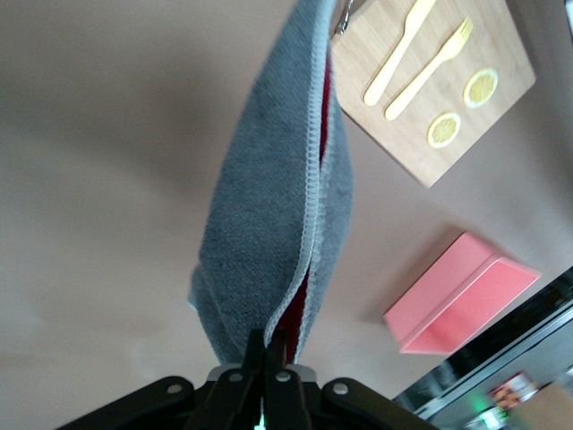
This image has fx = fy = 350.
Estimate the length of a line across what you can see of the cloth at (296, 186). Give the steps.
Actual size ≈ 6.4 cm
Opposite edges: (222, 167), (350, 200)
Size in pixels = √((350 - 222)² + (200 - 167)²) = 132 px
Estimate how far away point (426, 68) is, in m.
0.480
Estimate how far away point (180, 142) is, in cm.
43.4
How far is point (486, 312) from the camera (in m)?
0.906
